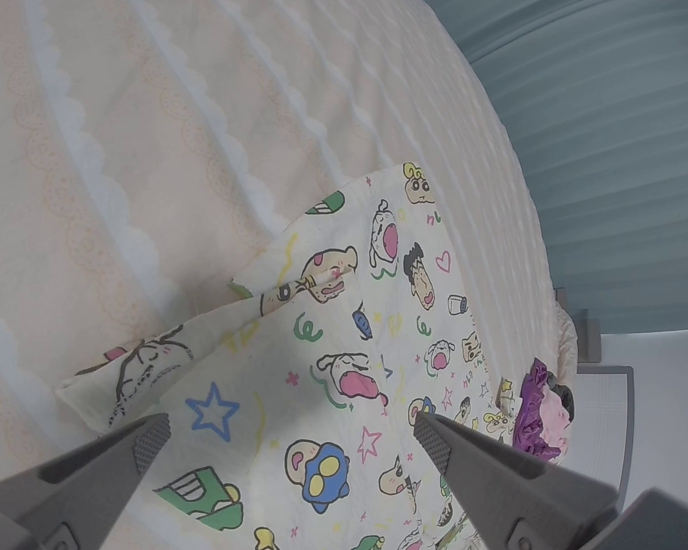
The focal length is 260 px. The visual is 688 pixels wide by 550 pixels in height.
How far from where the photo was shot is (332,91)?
217 millimetres

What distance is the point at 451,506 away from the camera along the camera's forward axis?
264mm

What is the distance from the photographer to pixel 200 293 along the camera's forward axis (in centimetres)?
11.7

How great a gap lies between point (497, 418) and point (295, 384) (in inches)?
14.66

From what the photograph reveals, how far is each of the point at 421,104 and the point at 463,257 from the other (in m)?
0.230

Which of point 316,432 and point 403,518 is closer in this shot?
point 316,432

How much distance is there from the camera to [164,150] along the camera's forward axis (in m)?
0.112

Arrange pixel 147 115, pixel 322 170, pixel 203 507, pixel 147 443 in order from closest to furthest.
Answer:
pixel 147 443 → pixel 203 507 → pixel 147 115 → pixel 322 170

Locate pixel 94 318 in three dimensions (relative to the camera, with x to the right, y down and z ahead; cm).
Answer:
(-10.7, 1.8, 8.0)

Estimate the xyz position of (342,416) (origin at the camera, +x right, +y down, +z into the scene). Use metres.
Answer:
(0.001, 0.090, 0.153)

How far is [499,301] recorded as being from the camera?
43.6 cm

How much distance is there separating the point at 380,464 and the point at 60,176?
27.3 centimetres

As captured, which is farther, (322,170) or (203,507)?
(322,170)

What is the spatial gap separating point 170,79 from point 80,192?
0.094 m

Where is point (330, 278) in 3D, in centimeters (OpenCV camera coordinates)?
(-0.8, 0.2, 16.6)

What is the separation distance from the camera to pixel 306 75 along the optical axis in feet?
0.651

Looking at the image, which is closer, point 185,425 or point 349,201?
point 185,425

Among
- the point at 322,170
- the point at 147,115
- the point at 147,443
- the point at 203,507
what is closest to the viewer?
the point at 147,443

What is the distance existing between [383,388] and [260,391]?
0.334 ft

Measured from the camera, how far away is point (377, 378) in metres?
0.182

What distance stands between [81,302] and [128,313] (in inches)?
0.88

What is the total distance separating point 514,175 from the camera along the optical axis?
0.779 meters

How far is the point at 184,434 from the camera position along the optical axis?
0.086 meters
